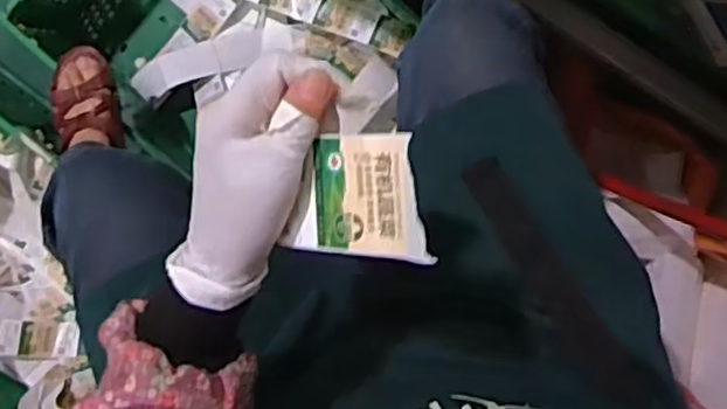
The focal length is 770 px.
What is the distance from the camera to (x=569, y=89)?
44.43 inches

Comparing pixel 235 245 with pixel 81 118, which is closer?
pixel 235 245

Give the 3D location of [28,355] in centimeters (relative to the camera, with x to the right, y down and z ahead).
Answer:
(-54.5, 24.7, 125.0)

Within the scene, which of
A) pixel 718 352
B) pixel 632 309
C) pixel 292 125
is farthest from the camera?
pixel 718 352

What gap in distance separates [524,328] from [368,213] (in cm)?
23.4

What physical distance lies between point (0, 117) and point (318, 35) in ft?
1.580

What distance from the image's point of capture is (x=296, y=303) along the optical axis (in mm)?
627

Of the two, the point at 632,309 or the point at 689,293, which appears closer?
the point at 632,309

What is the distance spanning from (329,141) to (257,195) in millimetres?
44

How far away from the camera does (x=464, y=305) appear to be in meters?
0.571

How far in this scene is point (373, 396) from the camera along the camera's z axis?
576 mm

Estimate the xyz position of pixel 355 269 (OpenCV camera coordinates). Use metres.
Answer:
(-0.006, 0.053, 0.623)

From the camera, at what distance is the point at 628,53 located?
3.600 feet

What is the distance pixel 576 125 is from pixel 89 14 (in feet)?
2.605

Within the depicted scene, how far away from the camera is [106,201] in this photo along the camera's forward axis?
2.031 feet

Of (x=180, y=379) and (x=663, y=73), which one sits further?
(x=663, y=73)

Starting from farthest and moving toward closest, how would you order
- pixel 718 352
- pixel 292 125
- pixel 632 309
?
pixel 718 352, pixel 632 309, pixel 292 125

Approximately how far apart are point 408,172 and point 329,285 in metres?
0.288

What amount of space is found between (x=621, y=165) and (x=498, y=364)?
26.76 inches

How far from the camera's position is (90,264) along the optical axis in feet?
2.023

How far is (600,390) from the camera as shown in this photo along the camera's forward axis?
1.758 feet

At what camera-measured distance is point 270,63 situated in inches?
14.39

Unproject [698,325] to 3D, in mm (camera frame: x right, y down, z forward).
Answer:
(474, 171, 1086)
